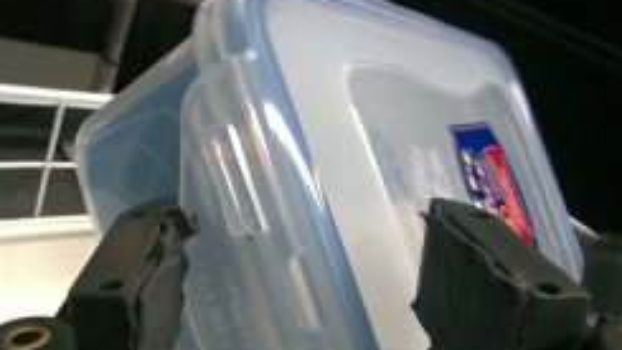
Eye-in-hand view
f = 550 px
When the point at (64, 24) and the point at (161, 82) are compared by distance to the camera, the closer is the point at (161, 82).
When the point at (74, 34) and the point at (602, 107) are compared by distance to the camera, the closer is the point at (602, 107).
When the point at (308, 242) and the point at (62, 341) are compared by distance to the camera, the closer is the point at (62, 341).
